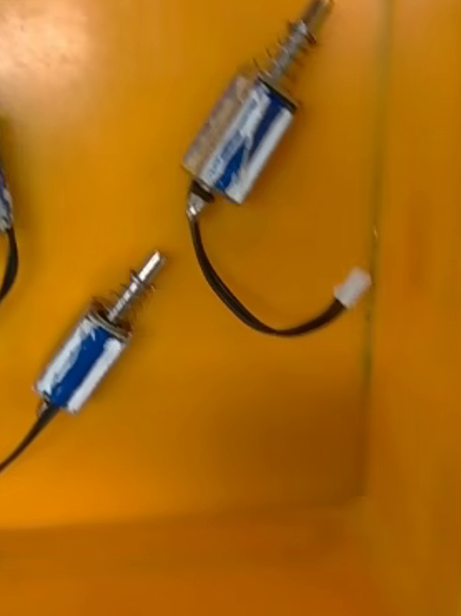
<question>Camera distance of the surface at (x=361, y=62) (cm)?</question>
<answer>Roughly 18.1 cm.</answer>
<question>Camera distance of the surface at (x=153, y=235) (cm)?</question>
<answer>Roughly 18.8 cm.</answer>
<question>Camera distance of the surface at (x=423, y=265) (cm)?</question>
<answer>Roughly 16.8 cm.</answer>
<question>Camera distance of the surface at (x=232, y=135) (cm)?</question>
<answer>Roughly 16.7 cm.</answer>
<question>Camera distance of the surface at (x=163, y=498) (cm)?</question>
<answer>Roughly 21.3 cm.</answer>
